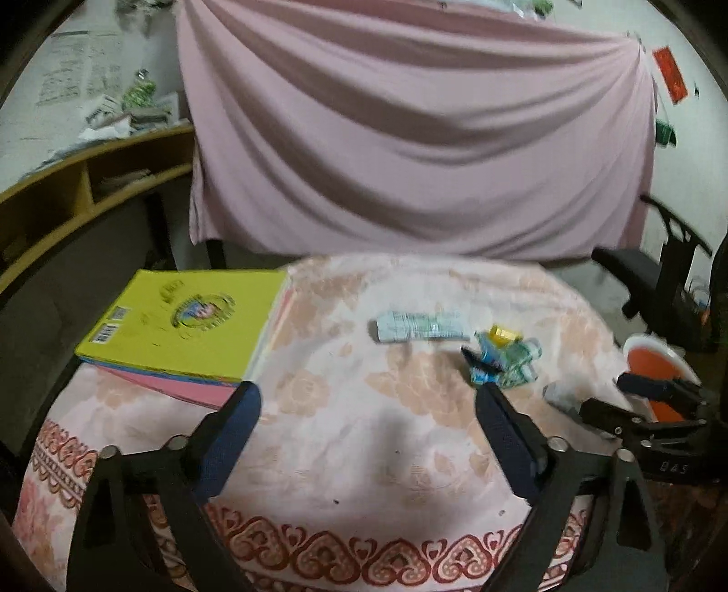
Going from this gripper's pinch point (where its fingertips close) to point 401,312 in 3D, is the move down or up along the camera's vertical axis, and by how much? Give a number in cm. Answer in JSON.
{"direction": "up", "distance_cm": 3.1}

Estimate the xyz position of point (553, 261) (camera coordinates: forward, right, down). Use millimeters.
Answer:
(1020, 830, -201)

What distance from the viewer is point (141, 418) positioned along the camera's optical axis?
0.133 m

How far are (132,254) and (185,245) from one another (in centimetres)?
25.4

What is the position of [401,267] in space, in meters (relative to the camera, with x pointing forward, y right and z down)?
(0.261, 0.034, -0.038)

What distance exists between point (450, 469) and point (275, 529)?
0.095 m

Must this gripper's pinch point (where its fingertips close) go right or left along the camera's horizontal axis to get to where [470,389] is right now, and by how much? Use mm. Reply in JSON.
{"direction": "right", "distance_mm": 70}

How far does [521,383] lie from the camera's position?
175 millimetres

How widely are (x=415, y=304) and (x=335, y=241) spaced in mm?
724

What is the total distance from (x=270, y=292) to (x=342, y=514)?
0.632ft

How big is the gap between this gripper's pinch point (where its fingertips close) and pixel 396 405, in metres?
0.044

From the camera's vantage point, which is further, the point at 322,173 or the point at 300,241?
the point at 300,241

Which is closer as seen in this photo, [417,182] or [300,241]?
[417,182]

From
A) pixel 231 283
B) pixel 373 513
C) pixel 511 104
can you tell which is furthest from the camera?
pixel 511 104

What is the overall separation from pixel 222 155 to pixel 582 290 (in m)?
1.637

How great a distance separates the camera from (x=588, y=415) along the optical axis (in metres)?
0.138

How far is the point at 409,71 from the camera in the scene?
0.613 m

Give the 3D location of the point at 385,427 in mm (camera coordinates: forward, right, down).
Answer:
(149, 11, 69)

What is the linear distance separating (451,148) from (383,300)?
76.6cm

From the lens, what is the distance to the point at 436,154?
2.514ft

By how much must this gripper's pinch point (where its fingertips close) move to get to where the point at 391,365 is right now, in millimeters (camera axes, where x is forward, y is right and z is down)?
(57, 17, 5)

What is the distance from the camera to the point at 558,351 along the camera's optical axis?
0.209 meters

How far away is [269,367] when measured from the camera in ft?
0.591

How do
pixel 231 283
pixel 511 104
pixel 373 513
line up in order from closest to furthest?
pixel 373 513, pixel 231 283, pixel 511 104

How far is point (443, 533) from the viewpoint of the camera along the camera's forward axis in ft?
0.320

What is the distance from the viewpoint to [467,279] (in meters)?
0.254
